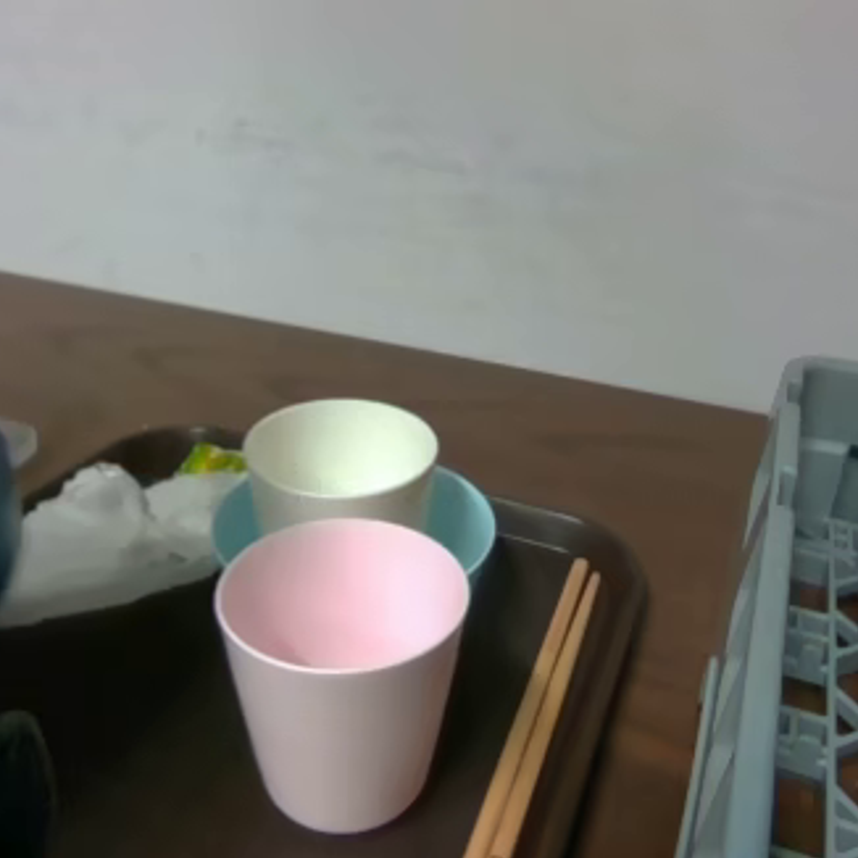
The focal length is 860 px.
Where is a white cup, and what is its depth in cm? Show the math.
Location: (343, 451)
Edges: (249, 468), (435, 462)
Span in pixels = √((435 - 249)² + (468 - 462)²) = 186 px
Actual span ≈ 7.1 cm
Depth = focal length × actual span / span in pixels = 860 × 7.1 / 186 = 32.8 cm
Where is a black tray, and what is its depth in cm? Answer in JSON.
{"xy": [114, 672], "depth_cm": 34.1}
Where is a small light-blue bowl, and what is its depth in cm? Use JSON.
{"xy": [459, 527], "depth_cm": 37.4}
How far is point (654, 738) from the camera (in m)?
0.33
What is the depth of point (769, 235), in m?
0.55
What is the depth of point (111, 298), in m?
0.73
